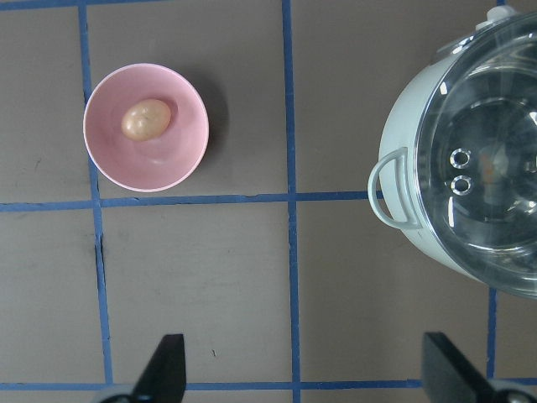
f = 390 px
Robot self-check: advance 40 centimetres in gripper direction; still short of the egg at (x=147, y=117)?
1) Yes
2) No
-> 2)
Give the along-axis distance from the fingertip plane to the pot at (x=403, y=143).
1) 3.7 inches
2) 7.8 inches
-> 2)
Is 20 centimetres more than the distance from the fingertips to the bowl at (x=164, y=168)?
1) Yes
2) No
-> 2)
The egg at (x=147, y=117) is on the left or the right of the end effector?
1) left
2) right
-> 1)
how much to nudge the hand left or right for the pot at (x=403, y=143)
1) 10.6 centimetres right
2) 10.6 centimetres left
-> 1)
